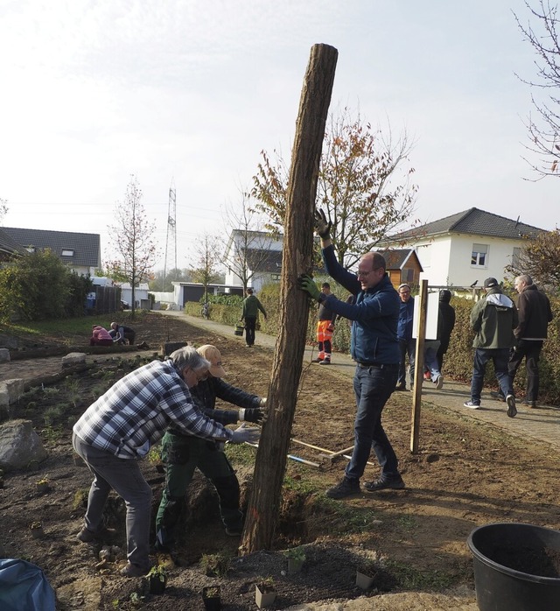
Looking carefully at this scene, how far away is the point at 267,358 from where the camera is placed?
1306cm

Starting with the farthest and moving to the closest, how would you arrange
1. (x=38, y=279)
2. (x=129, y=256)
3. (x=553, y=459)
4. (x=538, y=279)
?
(x=129, y=256) > (x=38, y=279) > (x=538, y=279) > (x=553, y=459)

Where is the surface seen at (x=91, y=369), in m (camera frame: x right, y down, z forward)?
(-3.97, 1.36, 10.41)

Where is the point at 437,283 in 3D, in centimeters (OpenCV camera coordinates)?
(1017, -144, 3183)

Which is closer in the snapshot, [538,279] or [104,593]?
[104,593]

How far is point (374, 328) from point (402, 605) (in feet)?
6.60

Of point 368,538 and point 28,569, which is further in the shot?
point 368,538

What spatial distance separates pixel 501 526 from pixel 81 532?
3122 mm

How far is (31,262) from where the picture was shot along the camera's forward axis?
78.1 ft

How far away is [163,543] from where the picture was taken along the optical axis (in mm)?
3898

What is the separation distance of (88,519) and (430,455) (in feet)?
11.4

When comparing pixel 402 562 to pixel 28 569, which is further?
pixel 402 562

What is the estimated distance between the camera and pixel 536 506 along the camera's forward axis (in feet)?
13.6

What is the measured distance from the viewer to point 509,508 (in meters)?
4.10

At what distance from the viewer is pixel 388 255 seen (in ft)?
65.2

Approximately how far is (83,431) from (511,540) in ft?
9.31

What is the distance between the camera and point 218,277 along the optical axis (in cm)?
4591

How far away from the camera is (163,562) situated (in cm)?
388

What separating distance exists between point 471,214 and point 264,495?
32143 mm

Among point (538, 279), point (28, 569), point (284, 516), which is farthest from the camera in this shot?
point (538, 279)

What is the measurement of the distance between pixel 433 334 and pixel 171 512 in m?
3.57

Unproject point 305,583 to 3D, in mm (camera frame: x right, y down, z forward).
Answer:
(160, 1717, 3055)

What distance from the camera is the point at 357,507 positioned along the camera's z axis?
13.5 ft
